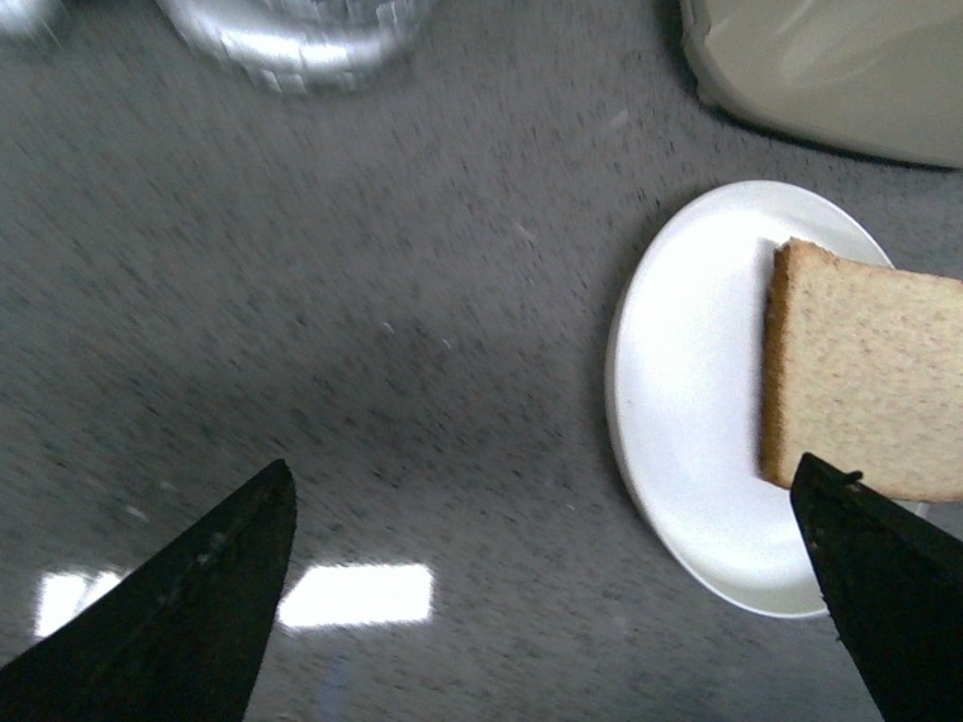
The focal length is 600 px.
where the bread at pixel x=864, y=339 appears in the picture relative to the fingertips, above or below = Above
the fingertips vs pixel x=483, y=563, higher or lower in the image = Higher
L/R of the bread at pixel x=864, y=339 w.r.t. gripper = Right
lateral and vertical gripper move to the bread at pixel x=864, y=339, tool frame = 159 millimeters to the right, 53 millimeters down
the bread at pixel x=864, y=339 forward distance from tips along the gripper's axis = 155 millimeters
